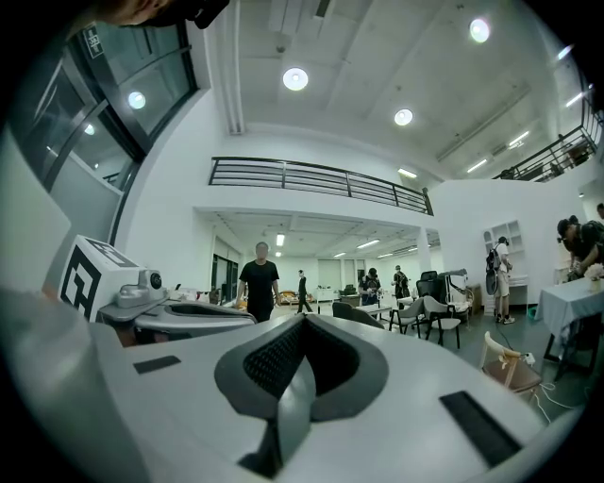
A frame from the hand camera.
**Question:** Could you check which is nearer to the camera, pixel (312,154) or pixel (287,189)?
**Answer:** Pixel (287,189)

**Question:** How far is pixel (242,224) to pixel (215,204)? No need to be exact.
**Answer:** 1.5m

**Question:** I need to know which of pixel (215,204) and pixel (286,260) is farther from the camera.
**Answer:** Pixel (286,260)

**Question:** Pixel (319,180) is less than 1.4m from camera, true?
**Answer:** No

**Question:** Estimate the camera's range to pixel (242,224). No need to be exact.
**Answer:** 3.9m

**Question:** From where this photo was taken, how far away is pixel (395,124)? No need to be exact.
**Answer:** 3.7m

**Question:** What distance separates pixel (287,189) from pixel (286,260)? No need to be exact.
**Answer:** 3.9m

